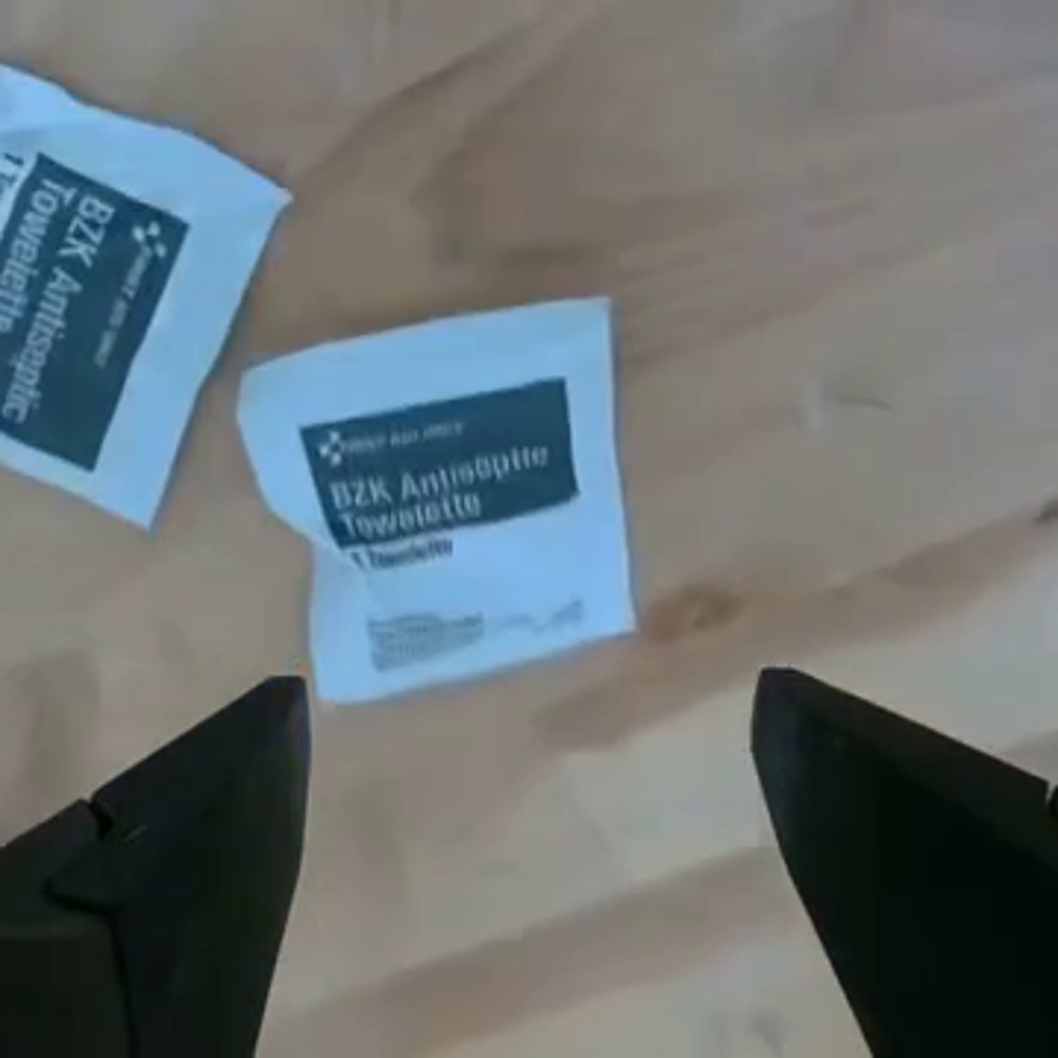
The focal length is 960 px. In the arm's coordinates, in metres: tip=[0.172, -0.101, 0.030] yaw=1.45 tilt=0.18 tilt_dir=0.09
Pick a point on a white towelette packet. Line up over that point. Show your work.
White towelette packet: pixel (445, 498)
Going straight down, the gripper lands at: (496, 546)
Offset right in the picture ~ -0.008 m
Offset up in the picture ~ 0.008 m
Picture right, in the arm's axes = (cos(yaw), sin(yaw)) = (cos(1.45), sin(1.45)) = (0.121, 0.993)
Picture up, in the arm's axes = (-sin(yaw), cos(yaw)) = (-0.993, 0.121)
Move = offset right * picture right + offset up * picture up = -0.008 * (0.121, 0.993) + 0.008 * (-0.993, 0.121) = (-0.009, -0.007) m
New position = tip + move = (0.172, -0.101) + (-0.009, -0.007) = (0.163, -0.108) m
Distance to move = sqrt((-0.009)**2 + (-0.007)**2) = 0.011 m
Already lined up (within 0.02 m)? 0.011 < 0.02, so yes
